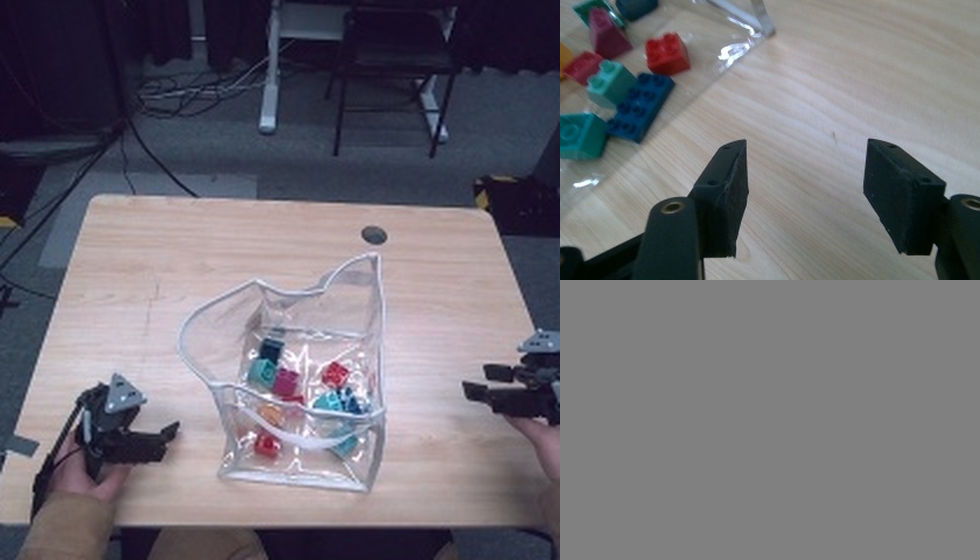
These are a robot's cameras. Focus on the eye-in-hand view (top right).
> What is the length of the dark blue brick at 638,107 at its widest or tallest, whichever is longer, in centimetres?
6.3 cm.
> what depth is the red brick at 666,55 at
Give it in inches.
8.7 in.
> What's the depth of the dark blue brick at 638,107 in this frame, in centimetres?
20.9 cm.
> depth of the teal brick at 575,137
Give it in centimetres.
19.9 cm.
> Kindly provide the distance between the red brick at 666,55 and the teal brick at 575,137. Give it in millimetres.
98 mm.
